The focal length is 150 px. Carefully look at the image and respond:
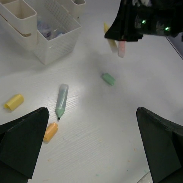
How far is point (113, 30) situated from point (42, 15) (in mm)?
256

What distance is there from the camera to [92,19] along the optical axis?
60.8cm

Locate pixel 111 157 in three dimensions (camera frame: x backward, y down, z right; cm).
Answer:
(-39.0, 17.4, 5.4)

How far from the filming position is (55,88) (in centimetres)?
42.3

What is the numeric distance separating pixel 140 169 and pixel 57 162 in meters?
0.23

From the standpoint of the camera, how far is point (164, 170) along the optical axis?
88mm

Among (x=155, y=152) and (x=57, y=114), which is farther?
(x=57, y=114)

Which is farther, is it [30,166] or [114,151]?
[114,151]

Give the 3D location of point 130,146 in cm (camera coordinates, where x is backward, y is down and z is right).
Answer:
(-41.9, 15.9, 11.2)

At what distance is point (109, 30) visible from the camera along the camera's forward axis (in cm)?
42.1

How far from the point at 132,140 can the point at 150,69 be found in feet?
1.01

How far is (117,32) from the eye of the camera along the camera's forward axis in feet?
1.32

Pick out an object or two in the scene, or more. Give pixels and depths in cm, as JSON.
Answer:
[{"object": "yellow block", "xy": [14, 101], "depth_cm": 35.5}, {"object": "organizer", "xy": [53, 40], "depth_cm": 36.7}]

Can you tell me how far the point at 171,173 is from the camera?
78mm

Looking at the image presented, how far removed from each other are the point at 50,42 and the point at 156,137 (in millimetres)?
339

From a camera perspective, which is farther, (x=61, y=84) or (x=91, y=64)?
(x=91, y=64)

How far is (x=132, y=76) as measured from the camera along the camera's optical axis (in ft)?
1.78

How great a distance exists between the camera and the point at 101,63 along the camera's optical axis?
521 millimetres
